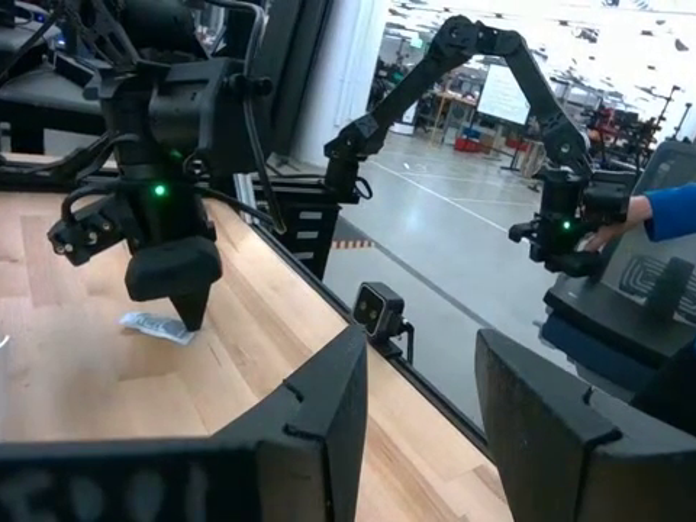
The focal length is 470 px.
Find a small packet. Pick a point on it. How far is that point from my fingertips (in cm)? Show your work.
Where the fingertips would meet: pixel (427, 347), depth ≈ 11.0 cm
Small packet: pixel (163, 326), depth ≈ 36.5 cm
Forward = object depth - fingertip depth = 36.5 - 11.0 = 25.5 cm
Right of the fingertips ≈ -18.3 cm
Down from the fingertips ≈ 2.9 cm
Straight-line distance = √(forward² + right² + down²) = √(25.5² + (-18.3)² + 2.9²) = 31.5 cm
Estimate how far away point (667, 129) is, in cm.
350.4
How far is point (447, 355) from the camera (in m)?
1.825
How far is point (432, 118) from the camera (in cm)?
452.4
